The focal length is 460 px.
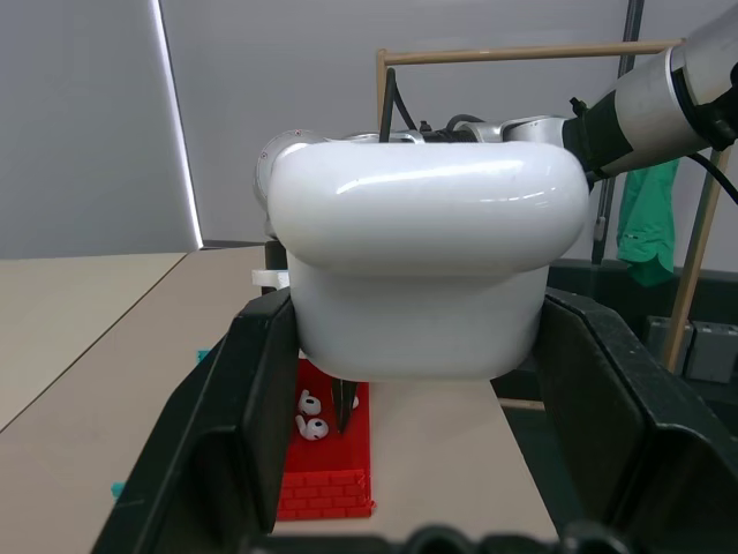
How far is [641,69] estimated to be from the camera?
0.290m

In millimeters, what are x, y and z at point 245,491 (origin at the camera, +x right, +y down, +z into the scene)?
(-18, 31, 66)

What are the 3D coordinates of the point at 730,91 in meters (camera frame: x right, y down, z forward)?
(0.201, -0.104, 0.249)

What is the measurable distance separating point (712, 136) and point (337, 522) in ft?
1.018

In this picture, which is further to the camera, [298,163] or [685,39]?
[685,39]

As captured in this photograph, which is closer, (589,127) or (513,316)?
(513,316)

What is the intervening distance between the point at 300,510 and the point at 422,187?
9.18 inches

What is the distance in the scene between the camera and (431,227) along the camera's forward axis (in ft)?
0.233

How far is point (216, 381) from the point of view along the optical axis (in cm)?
6.6

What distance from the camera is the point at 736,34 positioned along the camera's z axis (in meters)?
0.244

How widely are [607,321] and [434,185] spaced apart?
37 mm

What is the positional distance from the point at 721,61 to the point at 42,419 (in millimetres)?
505

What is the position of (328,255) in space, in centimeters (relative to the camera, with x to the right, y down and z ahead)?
(-0.6, -0.4, 7.4)

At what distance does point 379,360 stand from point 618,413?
1.71 inches

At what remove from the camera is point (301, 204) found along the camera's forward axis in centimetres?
7.2

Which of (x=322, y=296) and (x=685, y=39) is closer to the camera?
(x=322, y=296)

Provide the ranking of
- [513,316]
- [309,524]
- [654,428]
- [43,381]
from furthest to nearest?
[43,381] → [309,524] → [513,316] → [654,428]

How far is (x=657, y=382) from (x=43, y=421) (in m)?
0.405

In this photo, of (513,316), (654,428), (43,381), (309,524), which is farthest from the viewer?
(43,381)

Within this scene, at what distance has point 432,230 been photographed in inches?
2.80

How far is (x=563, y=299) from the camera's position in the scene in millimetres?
86

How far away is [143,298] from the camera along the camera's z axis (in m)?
0.543

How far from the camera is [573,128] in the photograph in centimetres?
32.9
